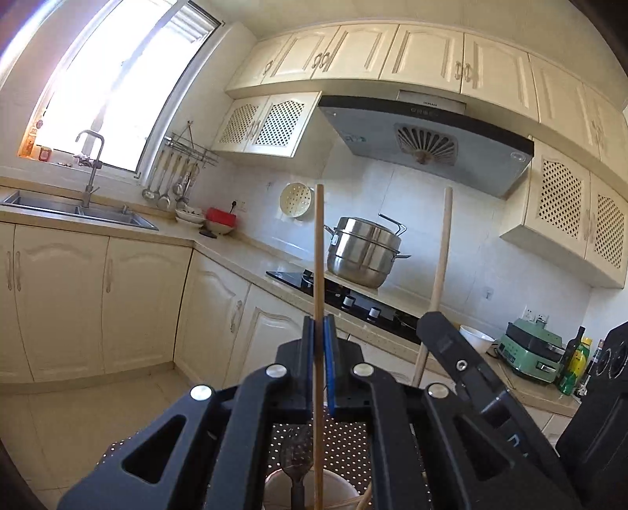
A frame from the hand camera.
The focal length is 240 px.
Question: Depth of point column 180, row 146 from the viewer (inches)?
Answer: I'd estimate 49.0in.

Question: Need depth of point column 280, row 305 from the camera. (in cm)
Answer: I'd say 81.7cm.

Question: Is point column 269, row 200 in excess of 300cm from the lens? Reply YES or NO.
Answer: NO

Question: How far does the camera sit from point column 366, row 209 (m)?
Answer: Estimated at 1.296m.

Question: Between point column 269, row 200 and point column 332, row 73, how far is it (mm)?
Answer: My estimate is 930mm.

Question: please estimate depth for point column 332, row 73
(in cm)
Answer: I'd estimate 94.7cm.

